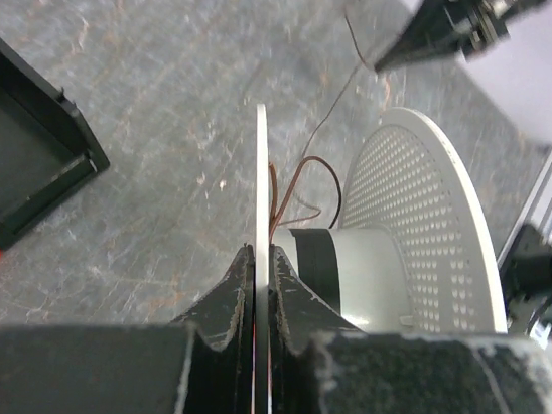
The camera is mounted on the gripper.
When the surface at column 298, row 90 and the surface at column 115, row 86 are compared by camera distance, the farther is the surface at column 298, row 90.
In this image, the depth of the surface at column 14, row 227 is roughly 325 millimeters.
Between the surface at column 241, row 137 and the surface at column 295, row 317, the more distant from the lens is the surface at column 241, row 137.
